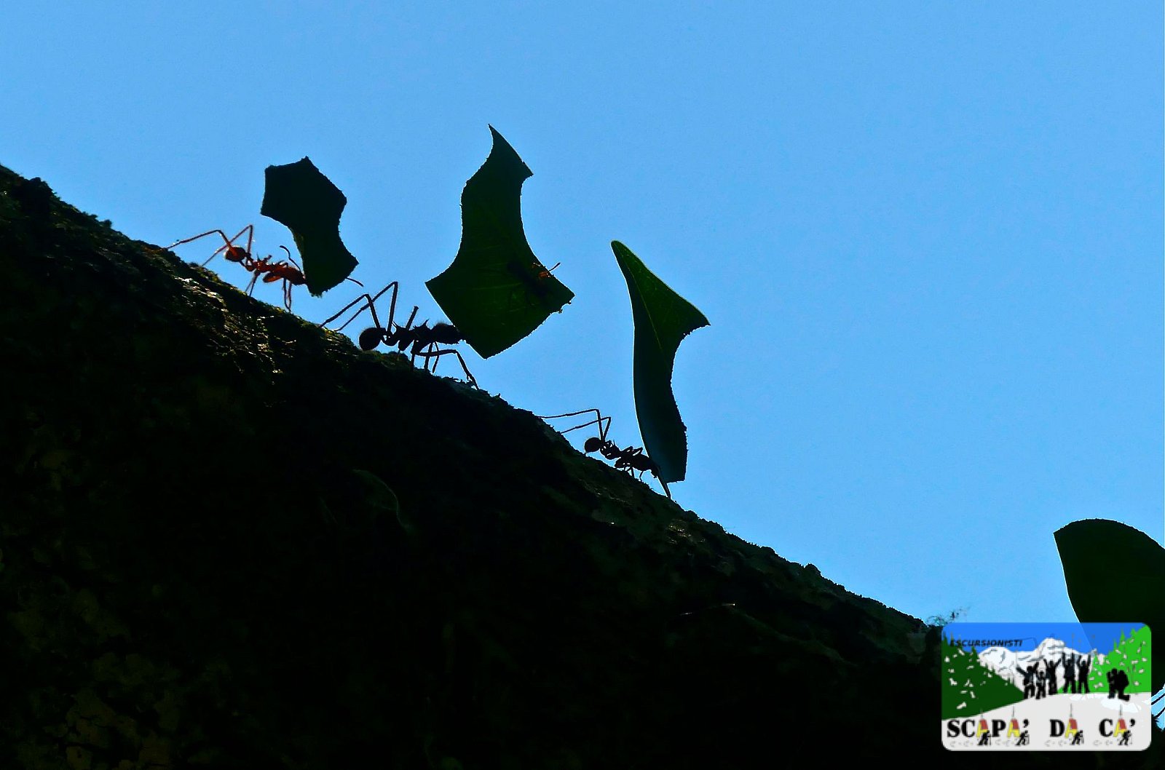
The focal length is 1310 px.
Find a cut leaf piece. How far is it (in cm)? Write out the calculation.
Location: (657, 360)
Edge pixels: (625, 246), (669, 479)
Size in the image = sqrt((669 - 625)^2 + (479 - 246)^2) = 237 px
Real size ≈ 2.0 cm
Depth = focal length * real size / size in the image = 1310 * 2.0 / 237 = 11.1 cm
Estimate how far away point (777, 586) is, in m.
0.081
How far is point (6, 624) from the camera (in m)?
0.072
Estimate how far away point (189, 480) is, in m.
0.076
